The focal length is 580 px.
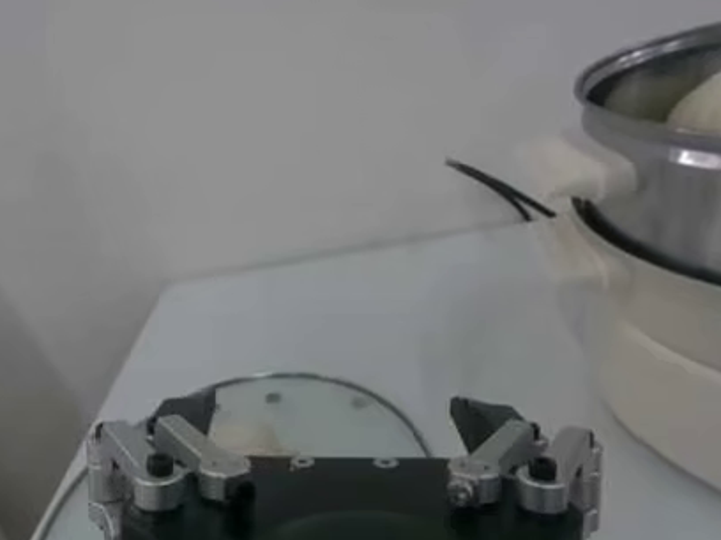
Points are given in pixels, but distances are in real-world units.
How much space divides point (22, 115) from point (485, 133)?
533 millimetres

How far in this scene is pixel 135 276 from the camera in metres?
0.73

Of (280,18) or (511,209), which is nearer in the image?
(280,18)

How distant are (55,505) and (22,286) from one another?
1.312ft

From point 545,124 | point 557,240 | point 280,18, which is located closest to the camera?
point 557,240

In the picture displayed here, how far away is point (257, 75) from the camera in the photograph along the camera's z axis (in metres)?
0.63

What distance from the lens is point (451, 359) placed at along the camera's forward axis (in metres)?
0.52

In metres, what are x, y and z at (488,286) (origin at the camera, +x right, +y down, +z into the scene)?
(0.130, 0.017, 0.617)

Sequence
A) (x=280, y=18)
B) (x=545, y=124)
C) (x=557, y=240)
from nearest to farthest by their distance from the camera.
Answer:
(x=557, y=240)
(x=280, y=18)
(x=545, y=124)

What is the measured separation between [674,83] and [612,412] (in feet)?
0.79

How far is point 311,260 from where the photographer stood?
28.82 inches

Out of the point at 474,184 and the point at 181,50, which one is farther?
the point at 474,184

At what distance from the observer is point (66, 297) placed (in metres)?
0.74

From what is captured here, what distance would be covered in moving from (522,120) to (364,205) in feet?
0.66

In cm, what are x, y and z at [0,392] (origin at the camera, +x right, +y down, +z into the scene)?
(-52.7, 18.0, 80.2)

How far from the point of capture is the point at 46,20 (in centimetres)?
59.0

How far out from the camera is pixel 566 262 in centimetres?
36.2

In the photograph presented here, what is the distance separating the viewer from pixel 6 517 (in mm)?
915

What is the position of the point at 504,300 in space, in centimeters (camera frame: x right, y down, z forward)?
(14.0, 3.0, 59.0)

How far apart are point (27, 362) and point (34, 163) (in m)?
0.30

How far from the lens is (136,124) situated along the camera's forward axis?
2.118 feet

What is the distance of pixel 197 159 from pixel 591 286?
476 mm

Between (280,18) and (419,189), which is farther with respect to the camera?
(419,189)
